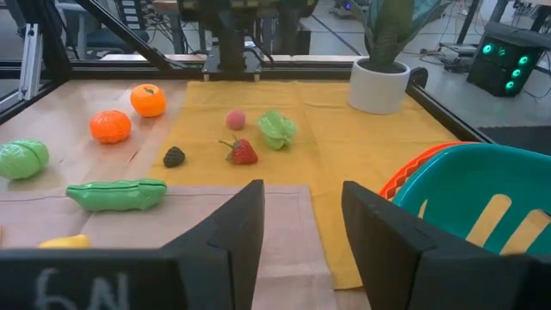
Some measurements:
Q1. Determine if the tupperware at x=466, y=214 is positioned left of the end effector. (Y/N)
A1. N

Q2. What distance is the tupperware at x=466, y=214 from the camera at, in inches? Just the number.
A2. 10.4

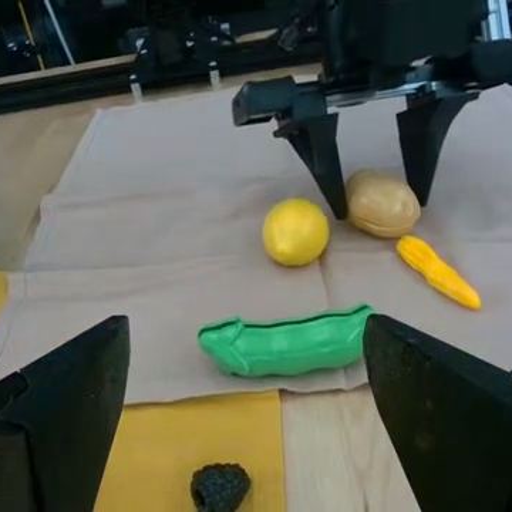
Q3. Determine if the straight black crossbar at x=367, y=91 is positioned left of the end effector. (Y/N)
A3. N

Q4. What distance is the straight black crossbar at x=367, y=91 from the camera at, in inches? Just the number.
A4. 12.0

